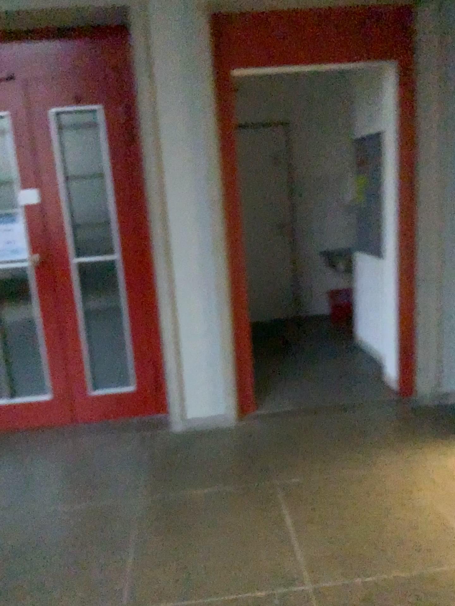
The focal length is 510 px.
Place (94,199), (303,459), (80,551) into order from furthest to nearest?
1. (94,199)
2. (303,459)
3. (80,551)

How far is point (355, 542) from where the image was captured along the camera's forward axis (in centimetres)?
206

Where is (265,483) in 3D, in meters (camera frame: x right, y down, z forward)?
(0.19, 0.92, 2.52)

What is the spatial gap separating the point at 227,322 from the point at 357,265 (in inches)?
70.5

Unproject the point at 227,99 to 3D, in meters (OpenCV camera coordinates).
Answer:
(0.01, -1.11, 2.89)

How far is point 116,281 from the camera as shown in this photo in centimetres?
321

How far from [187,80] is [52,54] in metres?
0.81

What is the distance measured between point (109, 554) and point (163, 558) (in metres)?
0.23

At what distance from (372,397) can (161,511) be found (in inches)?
66.0

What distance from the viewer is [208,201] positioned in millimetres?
2938

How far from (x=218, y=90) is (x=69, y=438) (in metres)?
2.26

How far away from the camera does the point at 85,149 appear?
304 centimetres

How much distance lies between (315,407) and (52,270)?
188cm

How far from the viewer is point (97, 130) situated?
301 cm

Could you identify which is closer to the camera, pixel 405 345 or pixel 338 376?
pixel 405 345

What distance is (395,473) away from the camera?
98.4 inches

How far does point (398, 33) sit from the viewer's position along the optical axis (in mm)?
2908

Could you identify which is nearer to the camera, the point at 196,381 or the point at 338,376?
the point at 196,381

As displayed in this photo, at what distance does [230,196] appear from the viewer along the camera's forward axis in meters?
3.00

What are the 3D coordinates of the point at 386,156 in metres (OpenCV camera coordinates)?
(1.11, -0.97, 3.56)

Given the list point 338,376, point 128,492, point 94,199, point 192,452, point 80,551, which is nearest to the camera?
point 80,551

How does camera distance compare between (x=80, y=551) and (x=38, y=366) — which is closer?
(x=80, y=551)

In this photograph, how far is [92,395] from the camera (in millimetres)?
3328
